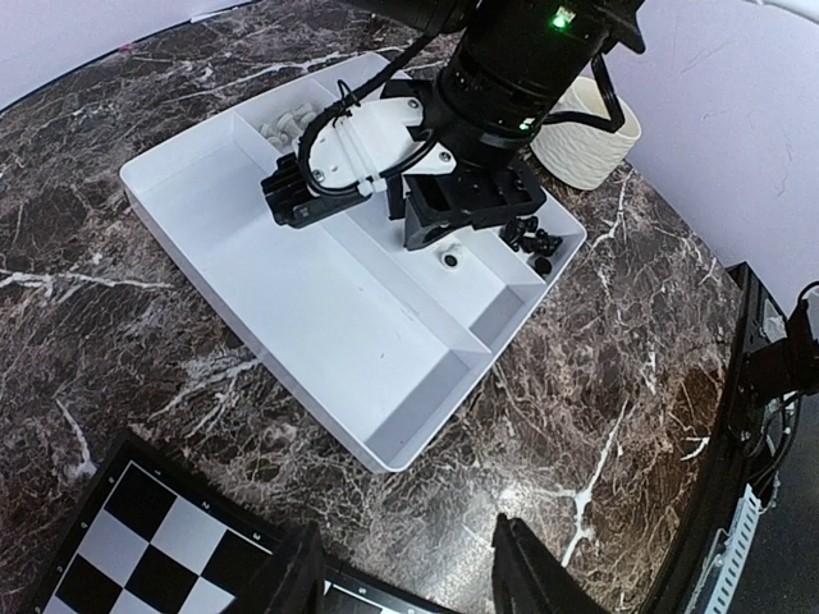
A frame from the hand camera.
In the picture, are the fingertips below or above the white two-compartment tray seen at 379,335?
Below.

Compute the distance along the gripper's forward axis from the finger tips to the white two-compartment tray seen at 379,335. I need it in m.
About 0.196 m.

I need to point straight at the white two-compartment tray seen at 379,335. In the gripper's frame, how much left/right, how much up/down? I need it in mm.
16 mm to the left / 47 mm down.

